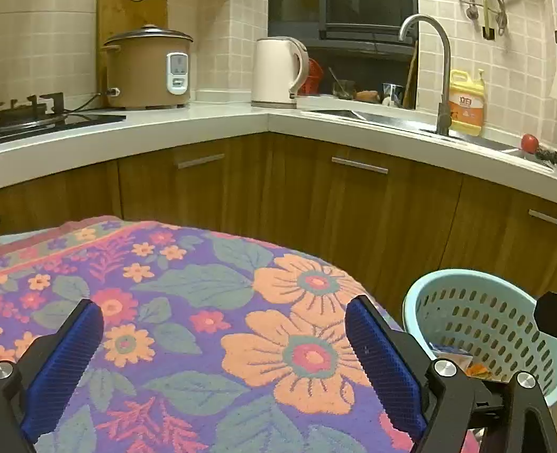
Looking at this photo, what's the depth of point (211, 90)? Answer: About 1.295 meters
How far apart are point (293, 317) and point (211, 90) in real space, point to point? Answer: About 1.256 meters
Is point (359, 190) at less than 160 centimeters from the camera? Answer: Yes
